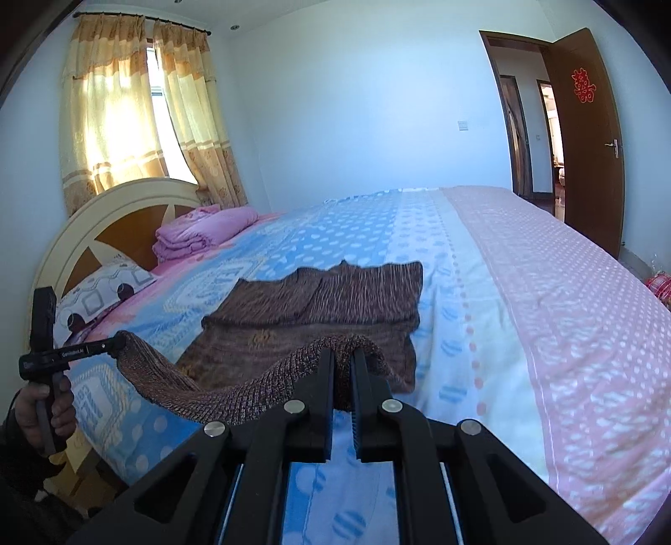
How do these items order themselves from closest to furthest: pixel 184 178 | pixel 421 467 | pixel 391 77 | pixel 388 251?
pixel 421 467, pixel 388 251, pixel 184 178, pixel 391 77

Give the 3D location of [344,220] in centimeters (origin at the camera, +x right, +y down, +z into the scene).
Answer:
(2.1, -27.3, 100.9)

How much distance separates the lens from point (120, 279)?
76.1 centimetres

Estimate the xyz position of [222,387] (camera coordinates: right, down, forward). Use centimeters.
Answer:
(-16.3, 13.9, 31.7)

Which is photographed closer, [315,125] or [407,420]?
[407,420]

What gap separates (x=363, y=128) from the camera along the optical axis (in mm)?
2008

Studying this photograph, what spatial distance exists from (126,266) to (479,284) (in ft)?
4.051

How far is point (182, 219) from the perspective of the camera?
1.313 meters

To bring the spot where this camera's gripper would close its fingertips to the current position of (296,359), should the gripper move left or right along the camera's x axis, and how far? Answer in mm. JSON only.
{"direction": "left", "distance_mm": 24}

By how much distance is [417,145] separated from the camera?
1962mm

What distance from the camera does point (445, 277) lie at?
453mm

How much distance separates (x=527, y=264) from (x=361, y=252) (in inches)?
15.71

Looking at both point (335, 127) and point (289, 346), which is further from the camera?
point (335, 127)

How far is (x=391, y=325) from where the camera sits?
1.173ft

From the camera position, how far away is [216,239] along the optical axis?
1.178 meters

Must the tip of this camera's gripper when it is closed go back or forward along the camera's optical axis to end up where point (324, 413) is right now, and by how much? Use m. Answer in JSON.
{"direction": "back", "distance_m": 0.057}

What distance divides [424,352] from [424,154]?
221.4 cm

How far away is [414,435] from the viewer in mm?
60

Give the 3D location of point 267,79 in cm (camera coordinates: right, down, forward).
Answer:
(-72.6, -212.8, 189.7)

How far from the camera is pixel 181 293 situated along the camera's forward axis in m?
0.700

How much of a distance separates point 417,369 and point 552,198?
449.3 cm

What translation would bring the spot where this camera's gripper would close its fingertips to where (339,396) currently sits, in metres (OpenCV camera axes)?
(-0.001, 0.016, -0.012)

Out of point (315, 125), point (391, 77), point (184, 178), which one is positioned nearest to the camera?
point (184, 178)

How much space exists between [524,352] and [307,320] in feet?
1.071

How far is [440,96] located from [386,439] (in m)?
2.528

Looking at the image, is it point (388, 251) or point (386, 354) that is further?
point (388, 251)

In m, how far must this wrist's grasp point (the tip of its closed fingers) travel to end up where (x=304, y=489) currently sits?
0.164
